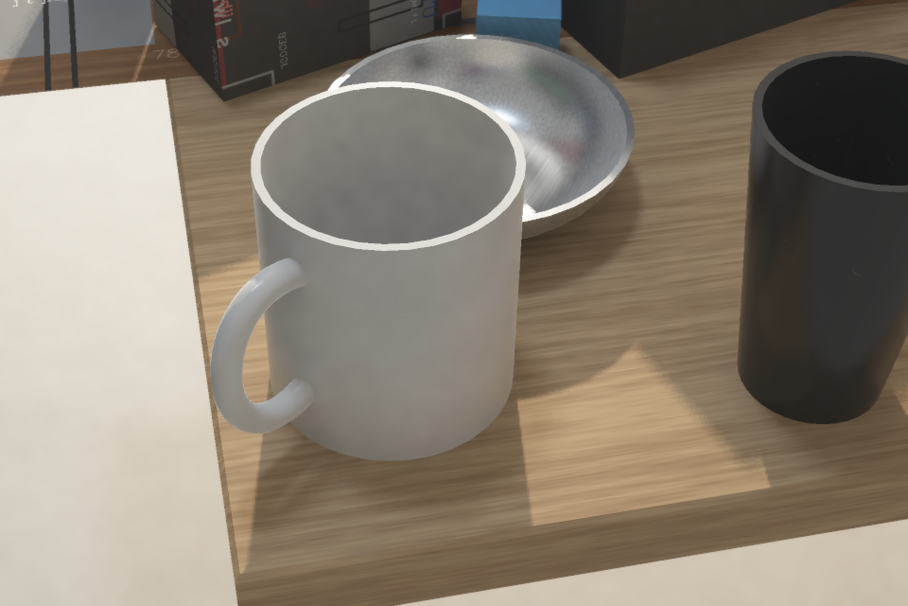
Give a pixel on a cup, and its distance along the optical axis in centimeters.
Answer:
(826,235), 47.1 centimeters

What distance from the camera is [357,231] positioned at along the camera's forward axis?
55.9 centimetres

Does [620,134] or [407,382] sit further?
[620,134]

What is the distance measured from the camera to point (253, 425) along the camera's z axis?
1.605 feet

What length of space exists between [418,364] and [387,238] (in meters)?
0.086

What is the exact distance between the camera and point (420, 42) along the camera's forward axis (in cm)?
65.1

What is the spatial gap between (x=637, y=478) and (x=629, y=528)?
18 millimetres

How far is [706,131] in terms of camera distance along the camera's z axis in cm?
66.1

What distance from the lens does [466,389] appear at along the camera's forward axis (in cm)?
51.0

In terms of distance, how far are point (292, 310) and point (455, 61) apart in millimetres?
204

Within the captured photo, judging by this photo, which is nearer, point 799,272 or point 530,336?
point 799,272

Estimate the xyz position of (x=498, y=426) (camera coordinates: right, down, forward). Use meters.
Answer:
(0.016, 0.043, 0.533)

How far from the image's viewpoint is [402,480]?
515 mm

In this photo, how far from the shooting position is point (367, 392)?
1.636ft

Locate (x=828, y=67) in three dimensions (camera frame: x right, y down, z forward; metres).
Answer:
(0.123, -0.077, 0.505)

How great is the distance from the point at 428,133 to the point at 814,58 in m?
0.131

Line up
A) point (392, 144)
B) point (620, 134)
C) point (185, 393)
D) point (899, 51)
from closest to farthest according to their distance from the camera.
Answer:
point (392, 144)
point (620, 134)
point (899, 51)
point (185, 393)

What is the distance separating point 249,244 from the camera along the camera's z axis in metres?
0.602
